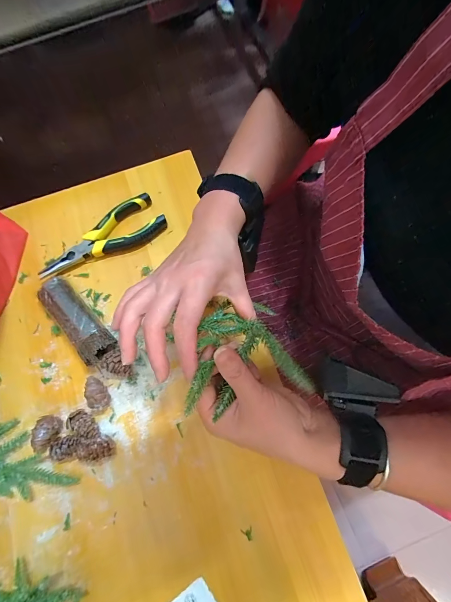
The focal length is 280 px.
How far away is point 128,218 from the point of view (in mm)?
372

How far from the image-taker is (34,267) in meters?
0.36

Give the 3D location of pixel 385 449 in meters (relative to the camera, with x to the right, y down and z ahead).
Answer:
(0.123, 0.114, 0.217)

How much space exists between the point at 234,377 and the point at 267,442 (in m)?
0.06

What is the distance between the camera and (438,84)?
163mm

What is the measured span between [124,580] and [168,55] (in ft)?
2.40

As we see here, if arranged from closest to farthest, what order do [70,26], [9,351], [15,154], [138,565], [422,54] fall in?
[422,54], [138,565], [9,351], [70,26], [15,154]

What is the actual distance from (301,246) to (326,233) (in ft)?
0.38

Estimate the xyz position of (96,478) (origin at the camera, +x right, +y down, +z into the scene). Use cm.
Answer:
(-12.9, 17.7, 28.3)

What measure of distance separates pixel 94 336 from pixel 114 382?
0.06 metres

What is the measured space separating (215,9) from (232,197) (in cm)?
42.9

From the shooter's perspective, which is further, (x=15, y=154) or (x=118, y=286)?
(x=15, y=154)

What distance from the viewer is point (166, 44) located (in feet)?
1.58

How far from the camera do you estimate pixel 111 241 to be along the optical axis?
1.121 ft

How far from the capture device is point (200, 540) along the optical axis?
262 millimetres

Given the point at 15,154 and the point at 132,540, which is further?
the point at 15,154

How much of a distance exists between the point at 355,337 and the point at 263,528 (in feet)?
0.74

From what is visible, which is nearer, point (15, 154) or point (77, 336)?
point (77, 336)

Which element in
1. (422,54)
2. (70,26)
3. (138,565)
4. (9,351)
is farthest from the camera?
(70,26)

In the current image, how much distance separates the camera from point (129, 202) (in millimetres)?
357

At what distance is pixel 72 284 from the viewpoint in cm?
34.6

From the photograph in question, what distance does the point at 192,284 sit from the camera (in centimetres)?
22.0

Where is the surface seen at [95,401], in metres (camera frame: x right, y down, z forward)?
(-0.129, 0.100, 0.282)
